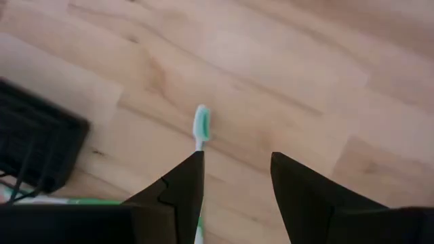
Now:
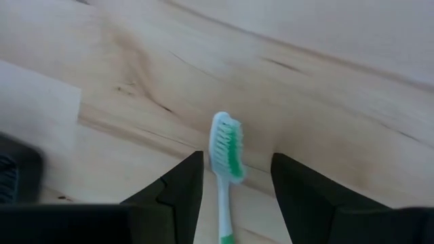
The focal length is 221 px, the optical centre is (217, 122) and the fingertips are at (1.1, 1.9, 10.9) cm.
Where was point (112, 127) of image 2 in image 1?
[138, 110]
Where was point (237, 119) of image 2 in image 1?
[209, 110]
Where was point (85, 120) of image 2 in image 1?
[123, 105]
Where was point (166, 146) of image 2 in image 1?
[169, 123]
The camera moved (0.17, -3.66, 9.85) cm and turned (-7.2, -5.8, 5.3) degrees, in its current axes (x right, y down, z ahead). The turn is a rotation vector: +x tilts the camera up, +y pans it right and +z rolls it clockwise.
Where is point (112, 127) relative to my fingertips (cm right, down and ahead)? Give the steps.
Same point in image 1: (138, 110)
Lens distortion: small
Corrected for the turn = (138, 110) rotated by (7.2, 5.8, -5.3) degrees = (160, 89)
Shift in x = 160 − 112 = 48 px
Pixels from centre = 160 − 217 = -57 px
Depth = (focal length × move right − pixels from centre × move ahead) / shift = (221 × 0.17 − (-57) × 9.85) / 48 = (37.57 − (-561.45)) / 48 = 599.02 / 48 = 12.5 cm
Right of the camera = (x − centre x) × depth / focal length = (112 − 217) × 12.5 / 221 = -5.9 cm
Down from the camera = (y − centre y) × depth / focal length = (127 − 122) × 12.5 / 221 = 0.3 cm
From the fingertips = (right, down, depth) − fingertips = (-5.9, 0.3, 12.5) − (1.1, 1.9, 10.9) = (-7.0, -1.6, 1.6) cm
Would closing now pinch that exact spot? no
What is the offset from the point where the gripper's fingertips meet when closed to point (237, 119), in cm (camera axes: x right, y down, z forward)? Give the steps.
Same point in image 1: (209, 110)
Lens distortion: small
Corrected for the turn = (209, 110) rotated by (7.2, 5.8, -5.3) degrees = (229, 82)
Shift in y = 82 − 119 = -37 px
Pixels from centre = 82 − 122 = -40 px
Depth = (focal length × move down − pixels from centre × move ahead) / shift = (221 × (-3.66) − (-40) × 9.85) / (-37) = (-808.86 − (-394)) / (-37) = -414.86 / (-37) = 11.2 cm
Right of the camera = (x − centre x) × depth / focal length = (237 − 217) × 11.2 / 221 = 1.0 cm
Down from the camera = (y − centre y) × depth / focal length = (119 − 122) × 11.2 / 221 = -0.2 cm
From the fingertips = (right, down, depth) − fingertips = (1.0, -0.2, 11.2) − (1.1, 1.9, 10.9) = (-0.1, -2.1, 0.3) cm
Would closing now pinch that exact spot? maybe
